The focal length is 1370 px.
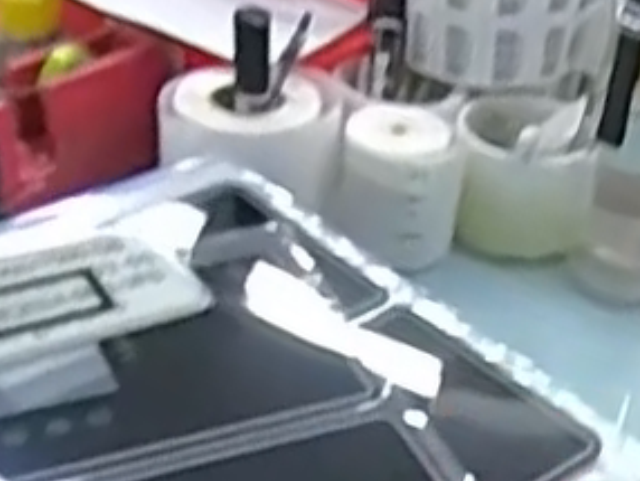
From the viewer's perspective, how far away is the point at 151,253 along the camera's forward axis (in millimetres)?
666

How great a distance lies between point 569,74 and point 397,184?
0.16 m

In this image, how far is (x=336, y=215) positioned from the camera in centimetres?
78.8

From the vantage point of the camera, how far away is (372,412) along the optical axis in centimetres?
58.2

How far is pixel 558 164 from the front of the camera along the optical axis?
79.0cm

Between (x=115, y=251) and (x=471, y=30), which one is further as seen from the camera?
(x=471, y=30)

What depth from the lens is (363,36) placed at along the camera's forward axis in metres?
0.87

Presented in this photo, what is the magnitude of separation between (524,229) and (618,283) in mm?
67

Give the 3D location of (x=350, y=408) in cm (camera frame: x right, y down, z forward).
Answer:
(1.3, 7.2, 58.7)

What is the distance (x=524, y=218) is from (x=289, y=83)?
0.515ft

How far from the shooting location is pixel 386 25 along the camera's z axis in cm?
86.9

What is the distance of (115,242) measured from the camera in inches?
26.38

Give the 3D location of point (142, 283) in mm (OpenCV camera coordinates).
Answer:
(-83, 20, 651)

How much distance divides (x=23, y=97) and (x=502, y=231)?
29.2 cm

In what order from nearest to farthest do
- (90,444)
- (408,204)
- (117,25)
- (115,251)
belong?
(90,444) < (115,251) < (408,204) < (117,25)

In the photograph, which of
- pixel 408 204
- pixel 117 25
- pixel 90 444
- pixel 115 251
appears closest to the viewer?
pixel 90 444

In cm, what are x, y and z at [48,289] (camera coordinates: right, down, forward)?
(-12.5, 2.3, 64.2)

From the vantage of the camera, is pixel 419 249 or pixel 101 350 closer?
pixel 101 350

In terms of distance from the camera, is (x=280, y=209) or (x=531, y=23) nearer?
(x=280, y=209)

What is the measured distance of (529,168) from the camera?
2.603 ft

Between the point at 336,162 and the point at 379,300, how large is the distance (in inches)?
5.89

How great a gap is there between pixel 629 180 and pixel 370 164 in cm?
14.9

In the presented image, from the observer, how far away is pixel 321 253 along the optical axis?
2.272 feet
